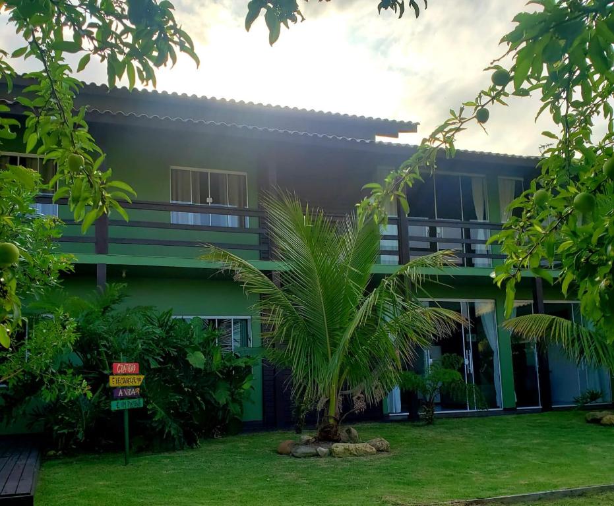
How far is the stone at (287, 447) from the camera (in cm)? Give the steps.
Edges: (277, 447), (293, 447)
Physical size ≈ 22.8 cm
Size in pixels = 293 − 277 = 16 px
Focal length ≈ 670 px
Distance = focal length × physical size ÷ size in pixels = 670 × 22.8 ÷ 16 = 954.8 cm
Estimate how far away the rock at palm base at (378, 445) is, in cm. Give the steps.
Edges: (367, 443), (389, 443)
Physical size ≈ 30.5 cm
Size in pixels = 389 − 367 = 22 px
Distance = focal length × physical size ÷ size in pixels = 670 × 30.5 ÷ 22 = 928.9 cm
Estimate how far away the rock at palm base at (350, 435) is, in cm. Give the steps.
Edges: (339, 435), (358, 435)
Physical size ≈ 27.6 cm
Size in pixels = 358 − 339 = 19 px
Distance = focal length × physical size ÷ size in pixels = 670 × 27.6 ÷ 19 = 973.3 cm
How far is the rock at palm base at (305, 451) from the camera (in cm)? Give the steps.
Edges: (290, 451), (316, 450)
Physical size ≈ 33.1 cm
Size in pixels = √((316 − 290)² + (451 − 450)²) = 26 px
Distance = focal length × physical size ÷ size in pixels = 670 × 33.1 ÷ 26 = 853.0 cm
